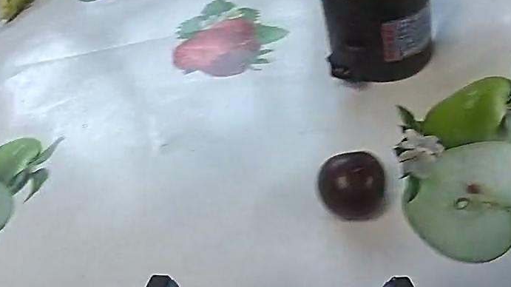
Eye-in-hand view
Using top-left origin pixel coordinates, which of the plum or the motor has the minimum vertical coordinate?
The motor
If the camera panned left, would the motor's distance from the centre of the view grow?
Yes
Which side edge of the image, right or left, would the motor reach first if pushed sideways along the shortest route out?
Right
